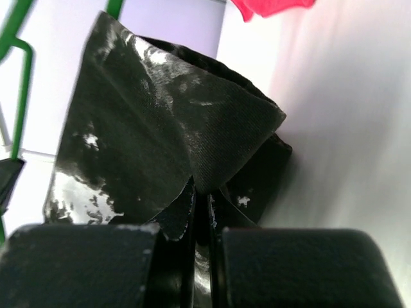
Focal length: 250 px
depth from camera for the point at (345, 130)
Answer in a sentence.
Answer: The camera's distance to the point at (345, 130) comes out to 8.5 inches.
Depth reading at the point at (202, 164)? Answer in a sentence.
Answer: From the viewpoint of this photo, the point at (202, 164) is 4.7 inches away.
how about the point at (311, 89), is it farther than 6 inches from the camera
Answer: Yes
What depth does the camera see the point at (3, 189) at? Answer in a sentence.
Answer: The range from the camera to the point at (3, 189) is 10.3 inches.
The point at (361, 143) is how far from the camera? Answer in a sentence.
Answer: The point at (361, 143) appears at a camera distance of 7.8 inches.
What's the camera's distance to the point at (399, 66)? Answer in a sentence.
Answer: The point at (399, 66) lies at roughly 7.0 inches from the camera.
